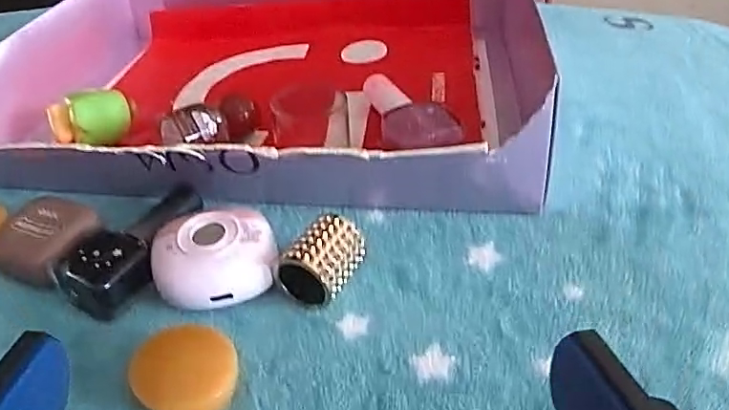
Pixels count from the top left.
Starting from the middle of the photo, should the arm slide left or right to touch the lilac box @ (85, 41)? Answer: Left.
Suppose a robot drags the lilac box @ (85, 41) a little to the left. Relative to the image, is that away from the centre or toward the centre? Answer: Away from the centre.
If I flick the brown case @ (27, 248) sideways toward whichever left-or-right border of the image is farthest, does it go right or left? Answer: Right.
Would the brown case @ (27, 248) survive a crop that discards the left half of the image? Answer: No.
